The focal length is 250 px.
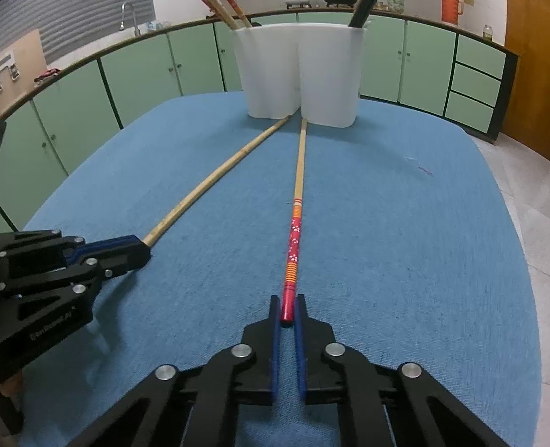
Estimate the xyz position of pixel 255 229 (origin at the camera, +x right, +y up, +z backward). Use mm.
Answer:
(-13, -4, -164)

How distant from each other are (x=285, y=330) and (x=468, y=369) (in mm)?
104

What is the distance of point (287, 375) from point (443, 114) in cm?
201.8

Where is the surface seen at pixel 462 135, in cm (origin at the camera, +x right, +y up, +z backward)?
(26.1, 13.0, -25.9)

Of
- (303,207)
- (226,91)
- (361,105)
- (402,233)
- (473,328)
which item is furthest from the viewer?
(226,91)

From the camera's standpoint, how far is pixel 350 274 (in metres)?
0.133

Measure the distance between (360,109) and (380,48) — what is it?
5.438ft

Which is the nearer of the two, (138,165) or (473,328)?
(473,328)

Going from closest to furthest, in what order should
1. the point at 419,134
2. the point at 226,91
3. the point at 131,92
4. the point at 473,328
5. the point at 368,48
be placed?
the point at 473,328
the point at 419,134
the point at 131,92
the point at 368,48
the point at 226,91

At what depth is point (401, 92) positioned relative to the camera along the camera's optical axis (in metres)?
1.502

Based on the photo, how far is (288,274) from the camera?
134 millimetres

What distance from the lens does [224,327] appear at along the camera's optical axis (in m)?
0.119

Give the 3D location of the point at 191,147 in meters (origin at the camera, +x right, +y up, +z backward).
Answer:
(-0.097, 0.089, -0.266)

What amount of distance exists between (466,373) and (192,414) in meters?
0.127

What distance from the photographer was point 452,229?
14.7cm

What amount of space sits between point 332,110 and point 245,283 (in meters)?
0.215

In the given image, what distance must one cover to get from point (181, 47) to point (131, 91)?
473mm

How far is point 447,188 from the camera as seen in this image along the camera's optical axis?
17.9 centimetres

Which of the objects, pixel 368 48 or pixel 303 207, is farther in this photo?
pixel 368 48

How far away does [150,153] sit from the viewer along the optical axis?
27.5cm

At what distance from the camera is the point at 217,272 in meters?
0.143

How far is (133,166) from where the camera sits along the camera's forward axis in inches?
10.19

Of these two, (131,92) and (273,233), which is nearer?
(273,233)
